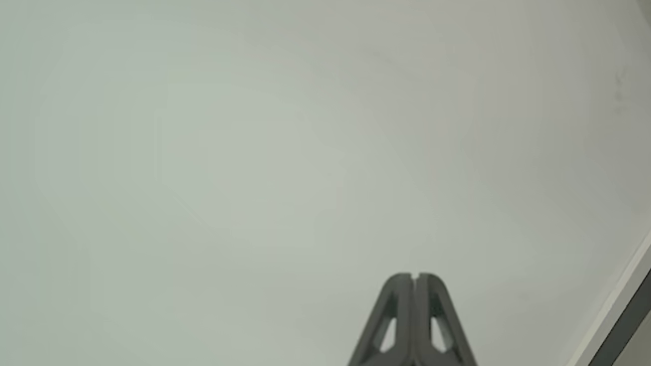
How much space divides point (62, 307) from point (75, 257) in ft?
0.289

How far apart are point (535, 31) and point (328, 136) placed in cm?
25.0

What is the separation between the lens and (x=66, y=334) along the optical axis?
0.711m

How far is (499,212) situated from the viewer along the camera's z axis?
1.925 ft

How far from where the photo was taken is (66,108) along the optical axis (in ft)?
1.926

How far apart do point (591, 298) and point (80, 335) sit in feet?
2.364

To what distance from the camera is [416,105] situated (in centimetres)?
54.8

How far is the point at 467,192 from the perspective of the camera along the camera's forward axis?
0.581 metres

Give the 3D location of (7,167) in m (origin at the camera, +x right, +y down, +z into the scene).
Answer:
(-0.355, -0.013, 0.618)

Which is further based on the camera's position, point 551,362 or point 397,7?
point 551,362

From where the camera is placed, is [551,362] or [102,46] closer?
[102,46]

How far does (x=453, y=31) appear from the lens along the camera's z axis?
515mm

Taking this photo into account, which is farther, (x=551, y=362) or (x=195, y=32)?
(x=551, y=362)

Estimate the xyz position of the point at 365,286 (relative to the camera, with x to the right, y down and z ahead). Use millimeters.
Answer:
(50, 138, 643)

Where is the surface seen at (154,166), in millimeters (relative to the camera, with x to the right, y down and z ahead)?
(-192, -16, 604)

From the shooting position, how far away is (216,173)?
1.973 feet

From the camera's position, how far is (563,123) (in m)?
0.538

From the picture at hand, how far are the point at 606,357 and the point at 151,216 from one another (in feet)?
2.211

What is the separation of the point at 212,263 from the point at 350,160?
227 mm

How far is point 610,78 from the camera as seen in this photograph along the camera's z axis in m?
0.515

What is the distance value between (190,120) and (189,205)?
0.103m
